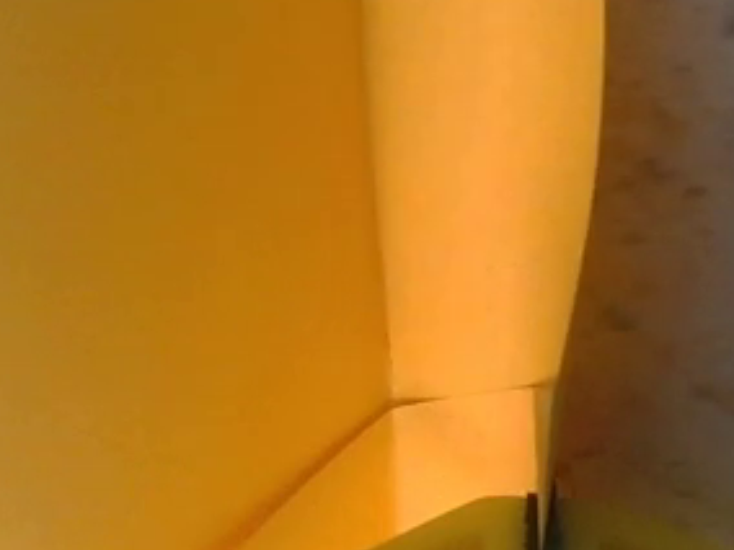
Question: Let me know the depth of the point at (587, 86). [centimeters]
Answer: 8.7

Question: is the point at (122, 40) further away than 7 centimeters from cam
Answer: Yep.

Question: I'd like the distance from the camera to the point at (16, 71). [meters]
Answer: 0.086

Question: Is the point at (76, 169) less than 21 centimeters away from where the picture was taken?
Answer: Yep.

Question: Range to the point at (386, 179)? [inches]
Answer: 4.1

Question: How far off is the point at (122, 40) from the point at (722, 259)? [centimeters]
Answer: 5.5

